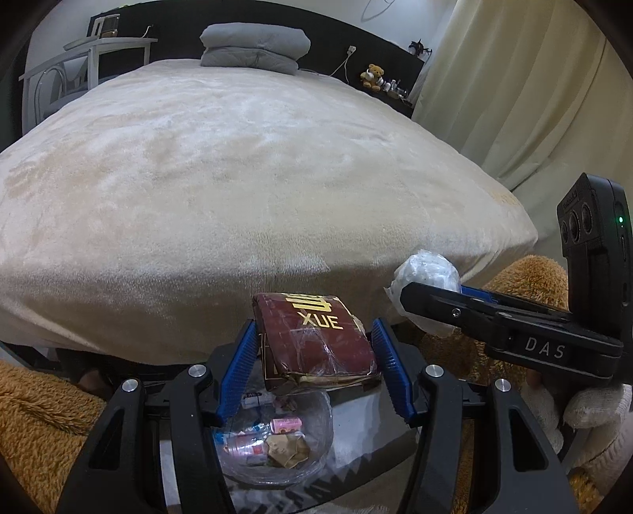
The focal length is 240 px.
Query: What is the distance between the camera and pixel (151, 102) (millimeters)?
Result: 284
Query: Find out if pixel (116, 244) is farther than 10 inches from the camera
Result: no
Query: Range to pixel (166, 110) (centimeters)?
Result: 26.8
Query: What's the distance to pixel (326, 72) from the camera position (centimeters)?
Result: 156.8
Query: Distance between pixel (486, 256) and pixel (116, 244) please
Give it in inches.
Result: 19.1
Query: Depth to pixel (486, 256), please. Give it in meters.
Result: 0.347
